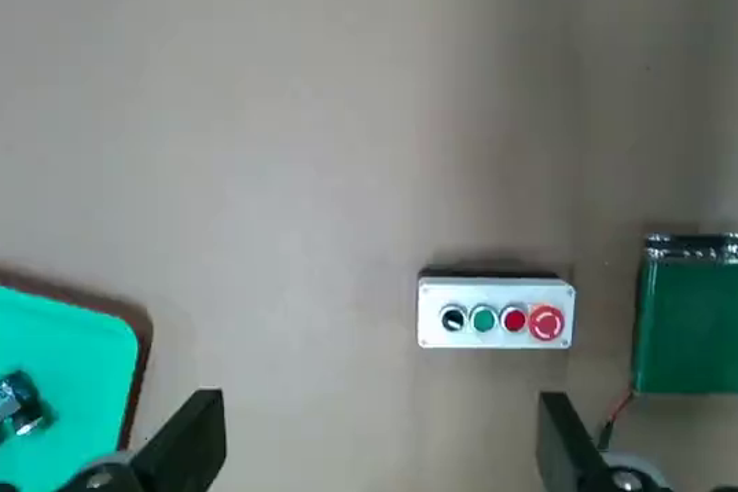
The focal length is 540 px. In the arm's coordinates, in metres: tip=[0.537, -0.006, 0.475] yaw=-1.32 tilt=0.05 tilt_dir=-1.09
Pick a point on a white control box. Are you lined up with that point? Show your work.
White control box: at (463, 312)
Spot straight below the gripper: (394, 223)
Offset right in the image ≈ 0.074 m
Offset up in the image ≈ -0.089 m
Image right, in the arm's axes = (cos(yaw), sin(yaw)) = (cos(-1.32), sin(-1.32)) = (0.248, -0.969)
Image up, in the arm's axes = (-sin(yaw), cos(yaw)) = (0.969, 0.248)
Move = offset right × image right + offset up × image up = 0.074 × (0.248, -0.969) + (-0.089) × (0.969, 0.248) = (-0.068, -0.094) m
New position = tip + move = (0.537, -0.006) + (-0.068, -0.094) = (0.469, -0.100) m
Distance to move = √((-0.068)² + (-0.094)²) = 0.116 m
Lined up (within 0.02 m)? 0.116 ≥ 0.02, so no
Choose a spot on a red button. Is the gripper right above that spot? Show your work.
Red button: at (546, 319)
Spot straight below the gripper: (394, 223)
Offset right in the image ≈ 0.160 m
Offset up in the image ≈ -0.095 m
Image right, in the arm's axes = (cos(yaw), sin(yaw)) = (cos(-1.32), sin(-1.32)) = (0.248, -0.969)
Image up, in the arm's axes = (-sin(yaw), cos(yaw)) = (0.969, 0.248)
Move = offset right × image right + offset up × image up = 0.160 × (0.248, -0.969) + (-0.095) × (0.969, 0.248) = (-0.052, -0.179) m
New position = tip + move = (0.537, -0.006) + (-0.052, -0.179) = (0.485, -0.185) m
Distance to move = √((-0.052)² + (-0.179)²) = 0.186 m
Lined up (within 0.02 m)? 0.186 ≥ 0.02, so no
